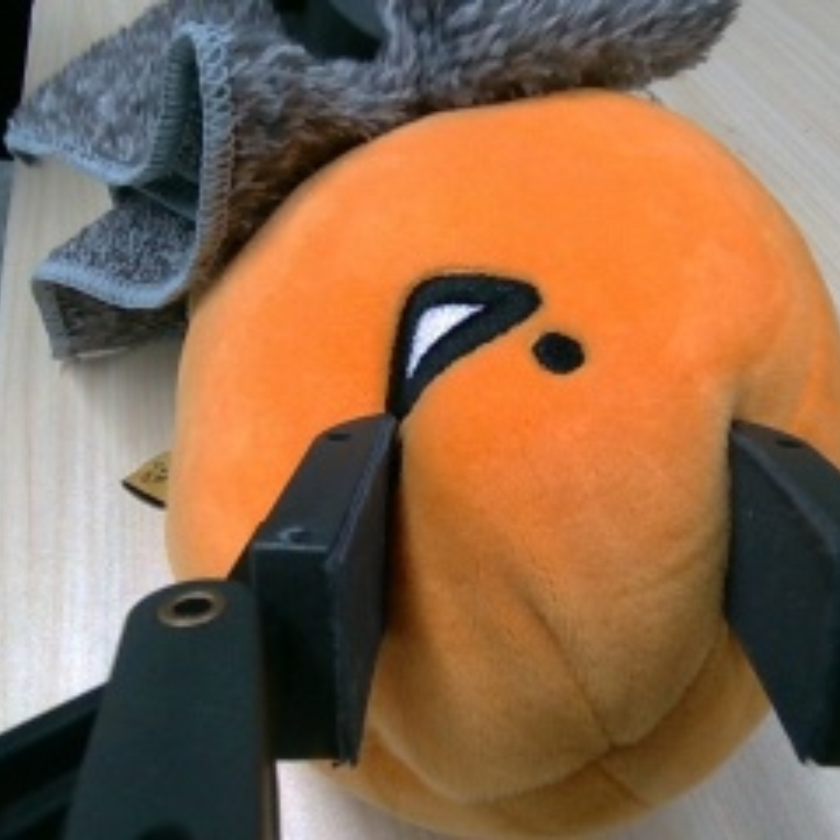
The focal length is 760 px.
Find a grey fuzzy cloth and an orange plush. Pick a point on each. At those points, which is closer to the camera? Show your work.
Grey fuzzy cloth: pixel (197, 113), depth ≈ 13.9 cm
Orange plush: pixel (526, 281), depth ≈ 10.8 cm
Depths: 10.8 < 13.9
Closer to the camera: orange plush
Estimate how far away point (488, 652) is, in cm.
8.8
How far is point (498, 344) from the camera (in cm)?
9.8
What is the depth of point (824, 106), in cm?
34.4
